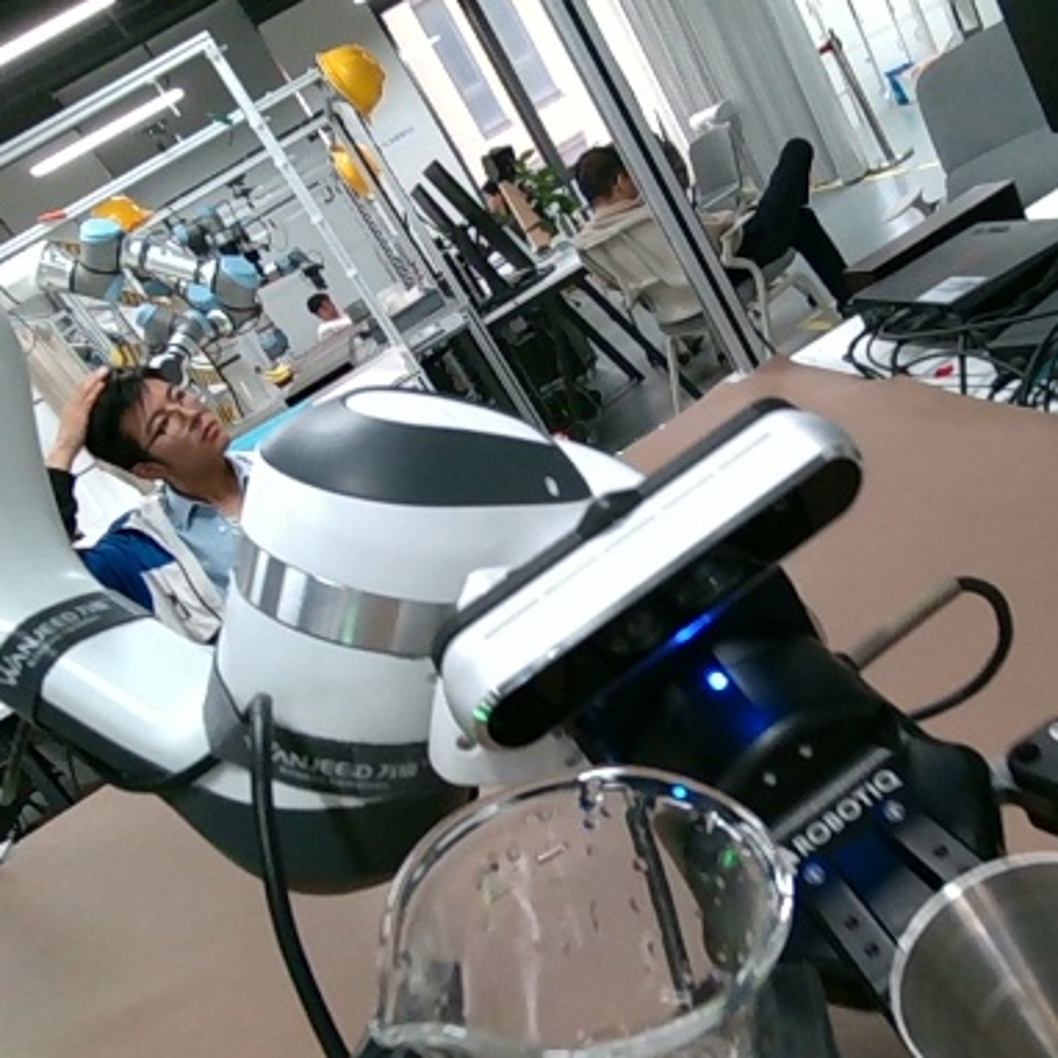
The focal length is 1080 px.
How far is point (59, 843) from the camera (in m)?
1.23
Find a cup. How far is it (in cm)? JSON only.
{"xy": [585, 929], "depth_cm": 16.0}
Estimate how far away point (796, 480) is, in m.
0.27
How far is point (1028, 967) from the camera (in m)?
0.21
